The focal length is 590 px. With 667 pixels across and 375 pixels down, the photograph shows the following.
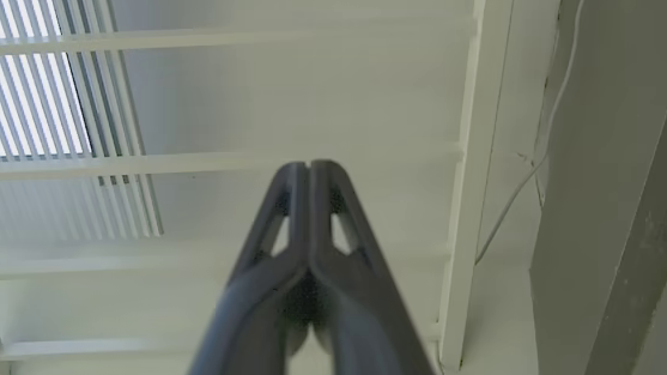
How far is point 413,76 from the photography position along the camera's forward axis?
3.543 feet

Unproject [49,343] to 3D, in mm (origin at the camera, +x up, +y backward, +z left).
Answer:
(-316, -1173, 574)

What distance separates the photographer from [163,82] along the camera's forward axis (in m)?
1.04

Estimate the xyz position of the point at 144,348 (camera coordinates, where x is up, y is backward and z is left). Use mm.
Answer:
(-323, -1185, 381)

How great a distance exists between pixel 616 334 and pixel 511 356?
28.4cm

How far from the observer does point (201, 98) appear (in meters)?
1.07

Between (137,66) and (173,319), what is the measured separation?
52.5cm

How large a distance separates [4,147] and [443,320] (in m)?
0.88

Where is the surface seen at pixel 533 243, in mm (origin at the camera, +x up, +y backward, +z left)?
(-108, -1186, -388)

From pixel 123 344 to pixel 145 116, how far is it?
0.46 metres

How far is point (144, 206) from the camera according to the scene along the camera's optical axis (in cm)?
114.4

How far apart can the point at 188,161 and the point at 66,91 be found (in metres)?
0.33

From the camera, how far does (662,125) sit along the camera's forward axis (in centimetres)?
71.3

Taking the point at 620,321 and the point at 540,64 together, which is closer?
the point at 620,321

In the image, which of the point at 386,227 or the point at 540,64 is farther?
the point at 386,227

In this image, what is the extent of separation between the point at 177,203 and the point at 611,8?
2.692 ft

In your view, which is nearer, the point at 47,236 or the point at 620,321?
the point at 620,321

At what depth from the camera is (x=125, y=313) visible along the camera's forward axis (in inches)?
47.61

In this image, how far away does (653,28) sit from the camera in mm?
714

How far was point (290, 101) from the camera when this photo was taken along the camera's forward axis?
109.1 cm

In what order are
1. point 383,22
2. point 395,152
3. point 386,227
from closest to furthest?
point 383,22, point 395,152, point 386,227

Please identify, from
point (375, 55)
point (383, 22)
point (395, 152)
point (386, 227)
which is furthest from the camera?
point (386, 227)

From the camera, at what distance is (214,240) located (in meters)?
1.22
